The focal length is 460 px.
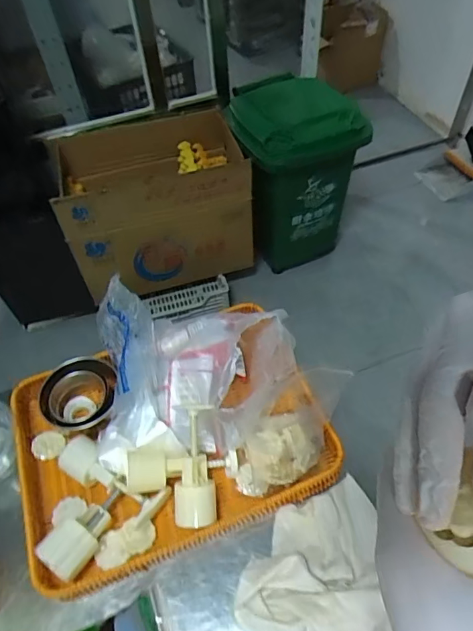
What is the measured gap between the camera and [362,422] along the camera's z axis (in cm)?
155.8

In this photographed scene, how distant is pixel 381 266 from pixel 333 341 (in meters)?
0.413

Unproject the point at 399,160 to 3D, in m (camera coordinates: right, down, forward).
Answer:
(0.807, -0.767, 2.250)

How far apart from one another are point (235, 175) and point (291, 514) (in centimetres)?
101.4

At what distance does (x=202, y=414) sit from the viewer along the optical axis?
55.0 cm

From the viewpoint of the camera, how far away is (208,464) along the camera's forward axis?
1.890 feet

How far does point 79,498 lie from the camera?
23.23 inches

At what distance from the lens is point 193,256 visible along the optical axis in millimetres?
1601

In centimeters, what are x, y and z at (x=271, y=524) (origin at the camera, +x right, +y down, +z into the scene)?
(4.5, 26.9, 58.7)

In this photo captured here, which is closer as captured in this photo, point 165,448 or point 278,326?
point 165,448

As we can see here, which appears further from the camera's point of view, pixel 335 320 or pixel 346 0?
pixel 346 0

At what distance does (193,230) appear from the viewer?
58.91 inches

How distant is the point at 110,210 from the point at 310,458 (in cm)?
102.2

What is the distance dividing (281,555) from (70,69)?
1.637 meters

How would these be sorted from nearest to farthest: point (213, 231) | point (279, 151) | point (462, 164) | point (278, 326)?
point (278, 326), point (279, 151), point (213, 231), point (462, 164)

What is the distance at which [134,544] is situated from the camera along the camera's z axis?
0.553 m

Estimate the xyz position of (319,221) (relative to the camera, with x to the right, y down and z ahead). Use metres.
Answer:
(0.310, -0.350, 1.691)

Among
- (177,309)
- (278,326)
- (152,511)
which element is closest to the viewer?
(152,511)

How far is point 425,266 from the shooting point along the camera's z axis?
1974mm

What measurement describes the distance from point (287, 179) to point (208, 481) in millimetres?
1103

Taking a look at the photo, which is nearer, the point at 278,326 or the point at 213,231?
the point at 278,326

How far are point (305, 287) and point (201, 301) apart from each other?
443 millimetres

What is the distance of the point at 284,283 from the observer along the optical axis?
184.1 cm
